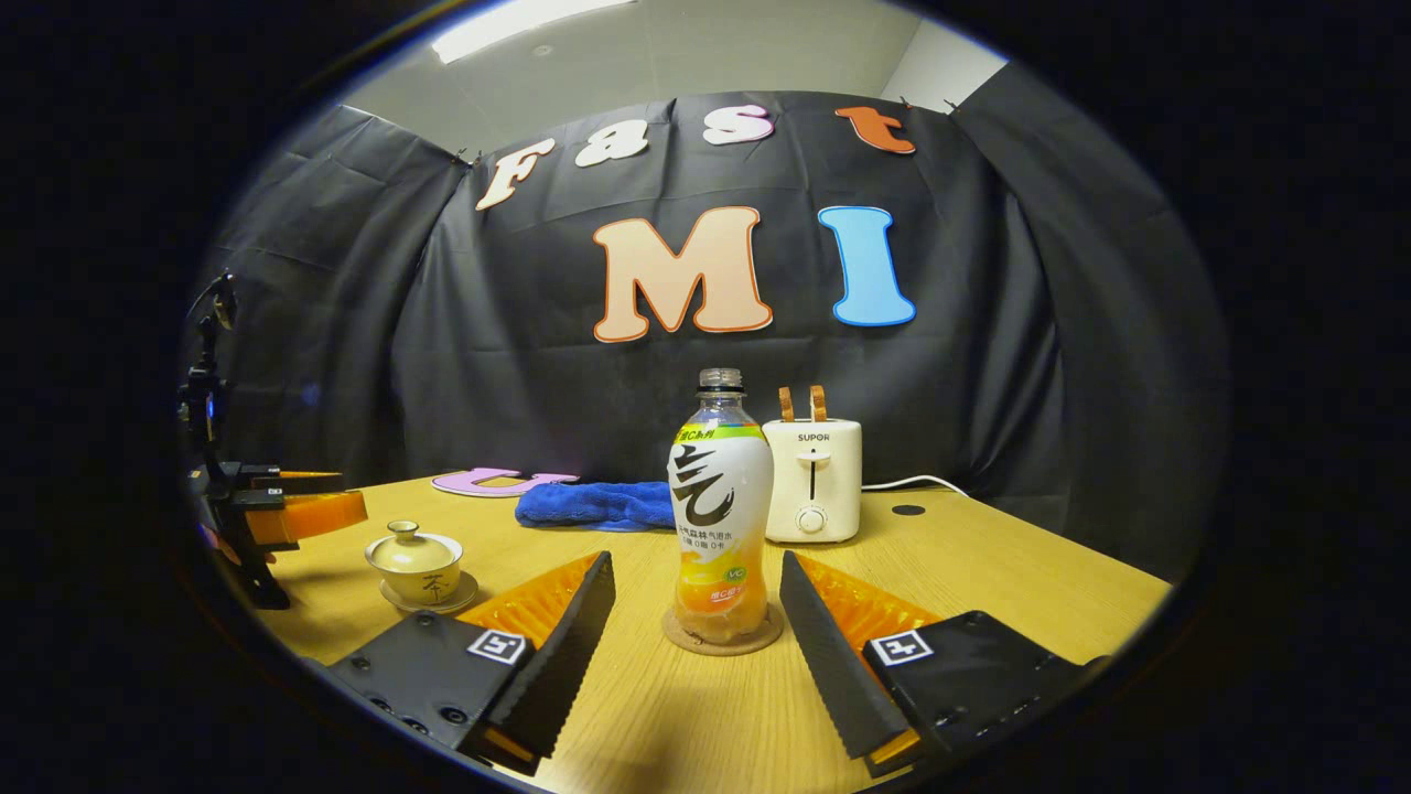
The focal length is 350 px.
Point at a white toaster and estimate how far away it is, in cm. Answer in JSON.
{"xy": [814, 480], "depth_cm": 41.4}
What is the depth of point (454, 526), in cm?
40.0
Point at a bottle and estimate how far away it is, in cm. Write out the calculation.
Position in the image: (719, 518)
Endpoints: (672, 506), (768, 506)
Size in the image = 768 − 672 = 96 px
Physical size ≈ 5.8 cm
Depth = focal length × physical size ÷ size in the image = 350 × 5.8 ÷ 96 = 21.1 cm
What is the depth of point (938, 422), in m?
0.629
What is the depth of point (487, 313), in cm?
79.7
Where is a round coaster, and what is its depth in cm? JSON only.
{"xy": [722, 642], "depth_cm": 19.9}
